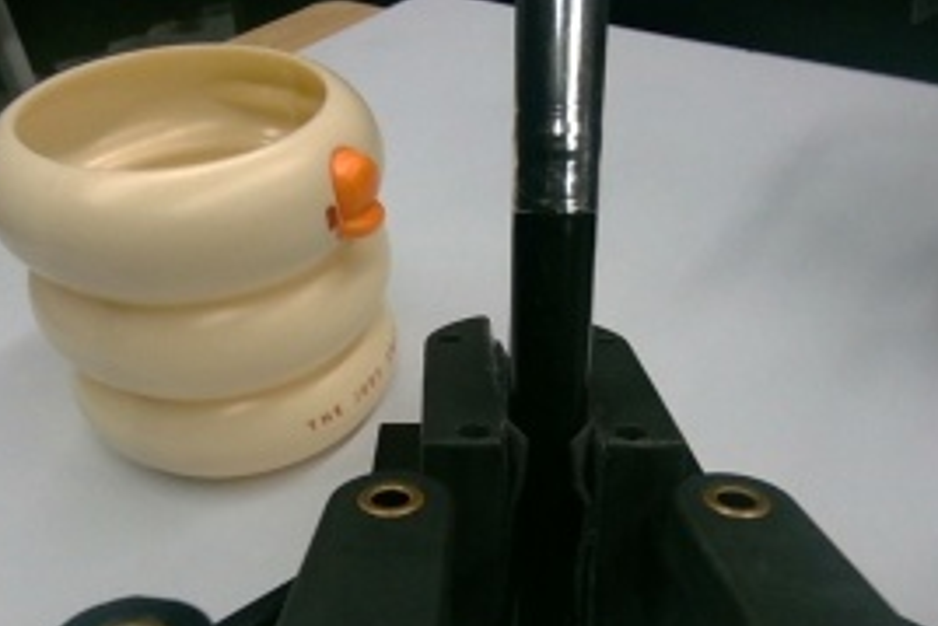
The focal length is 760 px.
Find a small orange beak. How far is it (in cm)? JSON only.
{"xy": [358, 215], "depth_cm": 19.1}
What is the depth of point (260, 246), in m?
0.18
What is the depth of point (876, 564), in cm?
21.5
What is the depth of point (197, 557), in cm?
21.4
